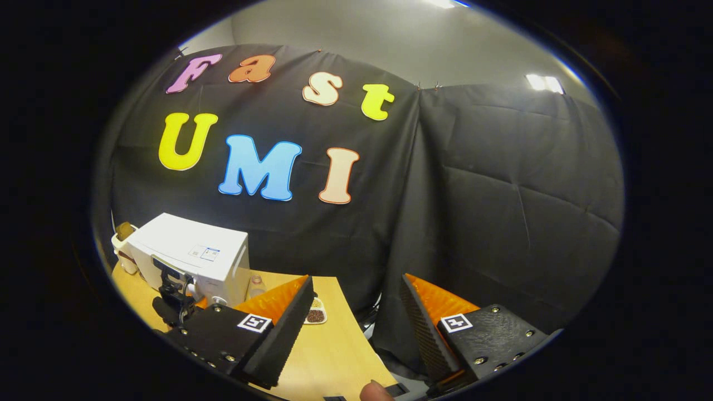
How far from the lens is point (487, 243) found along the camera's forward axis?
1.560ft

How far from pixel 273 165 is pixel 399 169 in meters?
0.58

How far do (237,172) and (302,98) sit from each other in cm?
45.2

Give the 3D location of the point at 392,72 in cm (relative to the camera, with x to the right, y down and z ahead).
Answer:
(21.4, -92.1, 78.2)

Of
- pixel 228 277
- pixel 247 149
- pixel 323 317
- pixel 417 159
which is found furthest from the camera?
pixel 417 159

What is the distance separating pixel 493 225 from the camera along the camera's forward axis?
0.47 metres

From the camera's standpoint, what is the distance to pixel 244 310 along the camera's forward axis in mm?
74

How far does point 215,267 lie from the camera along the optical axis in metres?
0.32

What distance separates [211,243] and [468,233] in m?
0.86

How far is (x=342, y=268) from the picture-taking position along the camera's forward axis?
858 millimetres

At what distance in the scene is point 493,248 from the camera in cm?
45.3

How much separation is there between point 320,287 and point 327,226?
0.31 metres

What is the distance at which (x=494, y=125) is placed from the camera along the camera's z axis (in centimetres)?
47.3

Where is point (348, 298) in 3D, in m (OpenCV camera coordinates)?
(-0.049, 0.609, 0.895)

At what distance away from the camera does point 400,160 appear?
838mm

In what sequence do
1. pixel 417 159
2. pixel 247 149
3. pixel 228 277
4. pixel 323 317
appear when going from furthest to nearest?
pixel 417 159
pixel 247 149
pixel 323 317
pixel 228 277

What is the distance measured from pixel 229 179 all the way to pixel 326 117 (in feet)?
1.68

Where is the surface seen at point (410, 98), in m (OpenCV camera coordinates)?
(0.312, -0.704, 0.831)

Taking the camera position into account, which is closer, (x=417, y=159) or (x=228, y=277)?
(x=228, y=277)

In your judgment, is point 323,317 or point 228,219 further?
point 228,219

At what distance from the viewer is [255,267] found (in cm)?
67.6

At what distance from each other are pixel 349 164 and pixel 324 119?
10.18 inches

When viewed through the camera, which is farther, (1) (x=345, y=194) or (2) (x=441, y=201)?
(1) (x=345, y=194)
